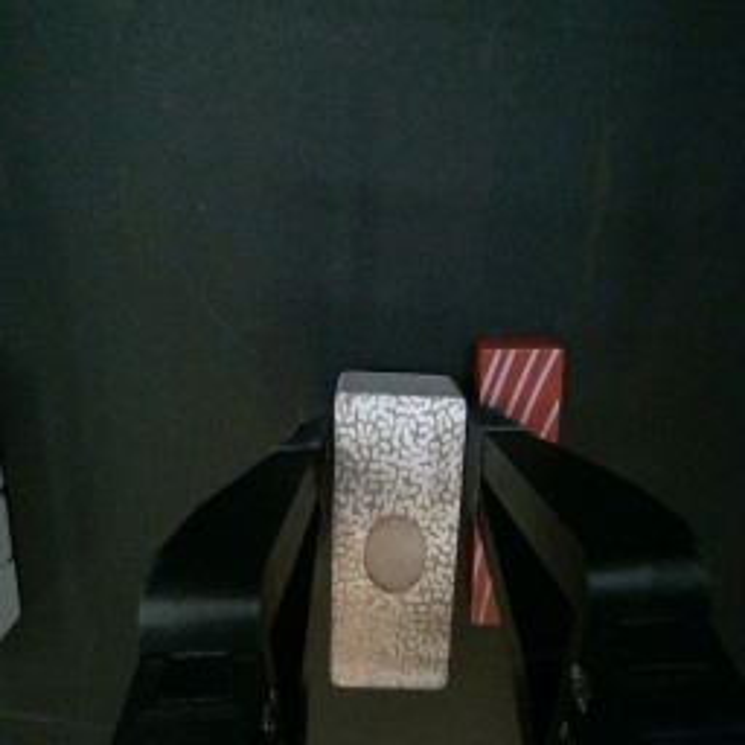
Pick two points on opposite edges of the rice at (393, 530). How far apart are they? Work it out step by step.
Real span: about 3.5 cm
Edge pixels: (336, 529), (458, 532)
Apparent span = sqrt((458 - 336)^2 + (532 - 529)^2) = 122 px
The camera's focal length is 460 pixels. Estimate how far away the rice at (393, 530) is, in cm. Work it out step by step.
Depth = focal length * real span / apparent span = 460 * 3.5 / 122 = 13.2 cm
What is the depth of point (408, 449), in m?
0.127
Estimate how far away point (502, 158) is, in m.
0.130
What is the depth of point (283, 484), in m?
0.097
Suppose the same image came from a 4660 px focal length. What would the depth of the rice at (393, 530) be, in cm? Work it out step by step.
Depth = focal length * real span / apparent span = 4660 * 3.5 / 122 = 133.7 cm
